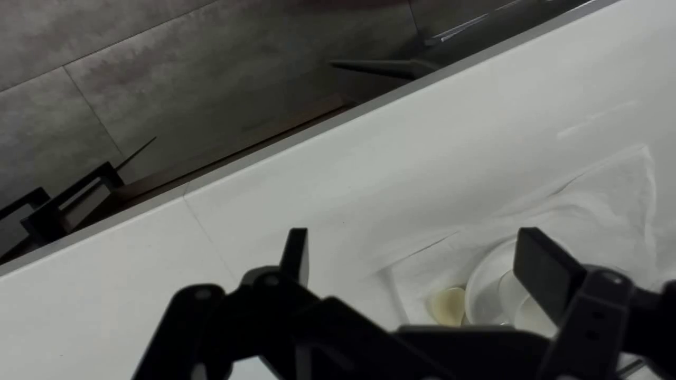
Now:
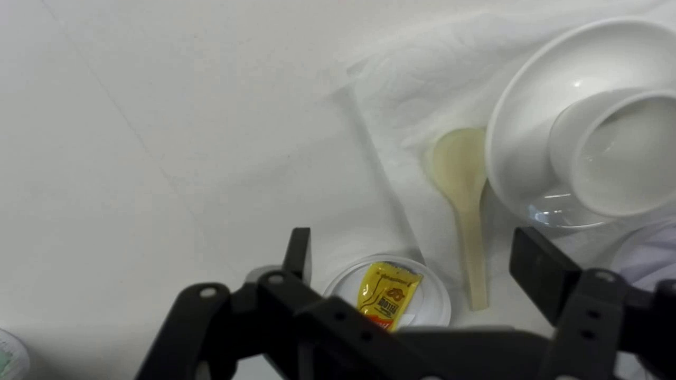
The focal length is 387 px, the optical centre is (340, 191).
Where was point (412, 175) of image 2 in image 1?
[421, 314]
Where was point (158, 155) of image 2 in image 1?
hidden
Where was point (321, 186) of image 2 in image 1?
hidden
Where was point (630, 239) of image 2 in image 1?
hidden
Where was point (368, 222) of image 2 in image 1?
hidden
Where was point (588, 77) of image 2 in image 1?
hidden
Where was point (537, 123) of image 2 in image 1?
[491, 282]
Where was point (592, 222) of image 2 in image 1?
hidden
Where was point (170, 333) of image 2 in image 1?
on the gripper
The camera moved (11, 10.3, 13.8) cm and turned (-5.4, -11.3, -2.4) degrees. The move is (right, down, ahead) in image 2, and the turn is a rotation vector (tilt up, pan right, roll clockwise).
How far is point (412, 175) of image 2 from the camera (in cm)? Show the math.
In image 1: (421, 314)
Lens distortion: small
With the camera's turn undone = (421, 314) rotated by (5.4, 11.3, 2.4) degrees = (497, 286)
Disparity in y = 286 − 175 = 111 px
Pixels from centre = 286 − 191 = 95 px
Depth = (focal length × move down − pixels from centre × move ahead) / disparity = (387 × 10.3 − 95 × 13.8) / 111 = (3986.1 − 1311) / 111 = 2675.1 / 111 = 24.1 cm
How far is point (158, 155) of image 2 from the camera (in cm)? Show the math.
In image 1: hidden, so can't triangulate
Depth ≈ 23.7 cm
